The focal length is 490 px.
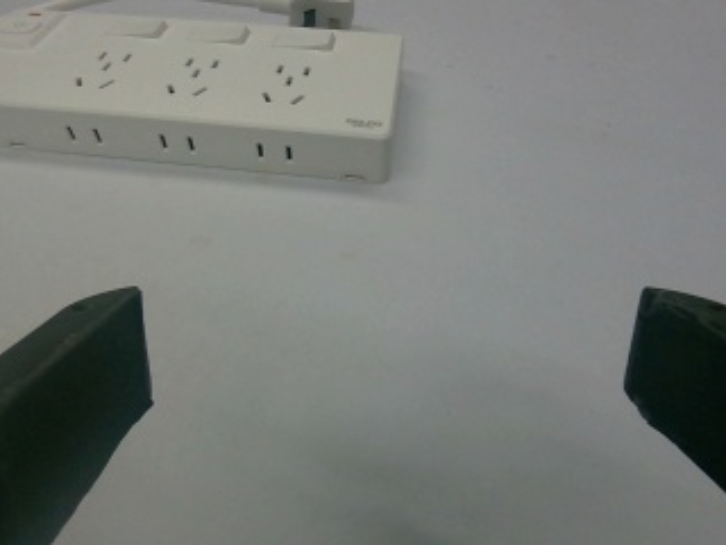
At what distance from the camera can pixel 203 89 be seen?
21.5 cm

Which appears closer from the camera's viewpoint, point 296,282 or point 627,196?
point 296,282

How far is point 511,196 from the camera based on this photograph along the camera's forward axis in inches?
8.51

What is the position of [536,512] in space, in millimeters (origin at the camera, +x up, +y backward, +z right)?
(-66, -138, 48)

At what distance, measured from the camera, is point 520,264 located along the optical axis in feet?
0.634

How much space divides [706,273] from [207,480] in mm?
194

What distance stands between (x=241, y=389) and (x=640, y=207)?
18.0 centimetres

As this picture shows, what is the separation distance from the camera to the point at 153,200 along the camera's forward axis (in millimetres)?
207

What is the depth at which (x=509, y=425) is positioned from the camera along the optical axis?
153 mm

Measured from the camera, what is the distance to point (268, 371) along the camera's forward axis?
0.527 feet

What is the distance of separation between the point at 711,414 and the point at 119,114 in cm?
22.0

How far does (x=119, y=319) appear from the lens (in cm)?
7.9

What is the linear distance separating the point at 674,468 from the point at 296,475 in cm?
11.1

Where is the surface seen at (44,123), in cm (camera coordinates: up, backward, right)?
(6.6, -21.1, -14.1)

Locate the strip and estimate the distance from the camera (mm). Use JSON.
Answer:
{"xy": [166, 96], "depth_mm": 211}

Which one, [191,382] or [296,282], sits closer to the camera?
[191,382]

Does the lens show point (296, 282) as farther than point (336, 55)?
No

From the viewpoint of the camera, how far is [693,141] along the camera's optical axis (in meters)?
0.245
